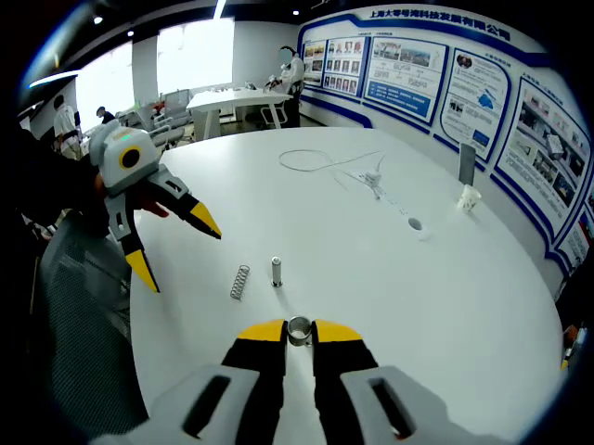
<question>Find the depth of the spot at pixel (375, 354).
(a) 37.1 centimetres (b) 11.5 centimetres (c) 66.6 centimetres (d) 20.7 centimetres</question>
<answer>d</answer>
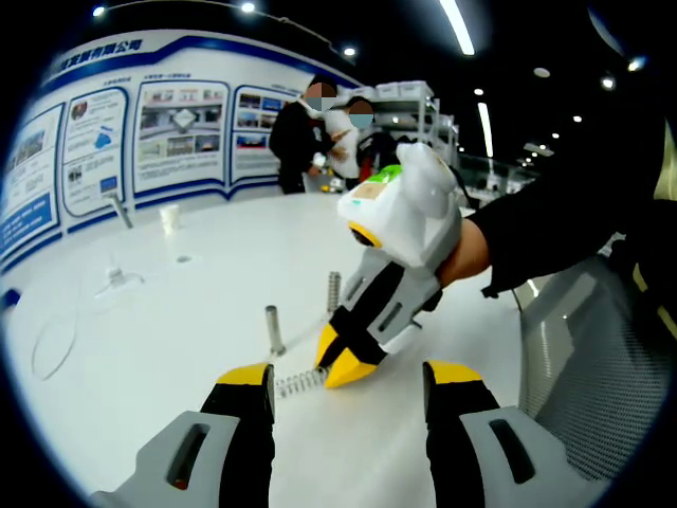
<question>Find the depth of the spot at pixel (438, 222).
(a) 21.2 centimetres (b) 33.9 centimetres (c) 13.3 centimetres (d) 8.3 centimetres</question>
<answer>c</answer>
